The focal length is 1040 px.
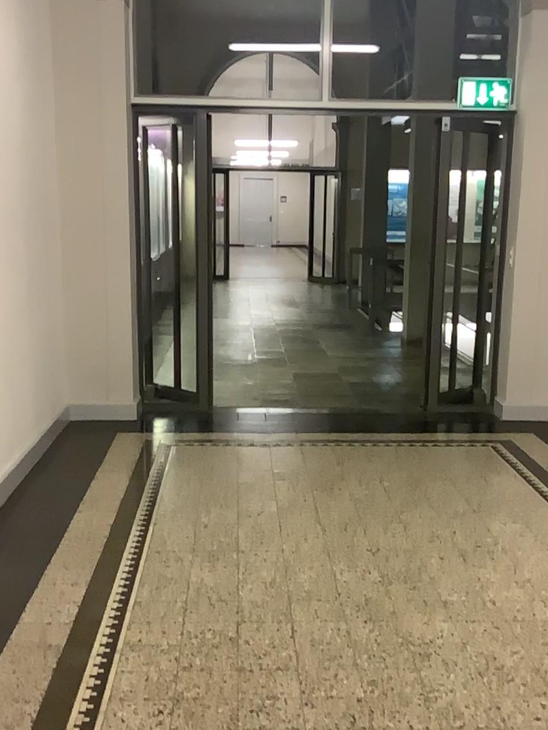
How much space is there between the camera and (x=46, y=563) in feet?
14.3

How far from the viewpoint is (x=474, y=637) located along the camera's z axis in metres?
3.66

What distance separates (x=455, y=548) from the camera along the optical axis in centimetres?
461

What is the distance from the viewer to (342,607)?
12.8ft

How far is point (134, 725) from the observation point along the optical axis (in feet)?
9.87

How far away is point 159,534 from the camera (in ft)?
15.6

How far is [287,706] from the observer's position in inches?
123

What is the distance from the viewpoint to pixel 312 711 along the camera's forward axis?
3.10 m
